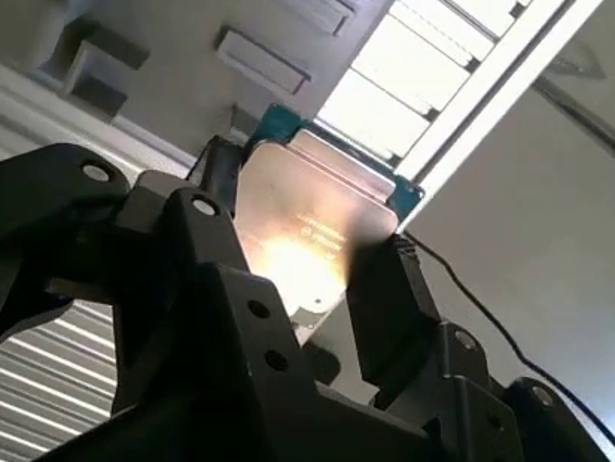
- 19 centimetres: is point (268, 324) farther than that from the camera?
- no
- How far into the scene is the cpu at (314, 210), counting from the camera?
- around 14.4 centimetres
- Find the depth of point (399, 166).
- around 41.2 centimetres
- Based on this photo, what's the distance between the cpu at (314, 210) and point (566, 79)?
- around 125.7 centimetres
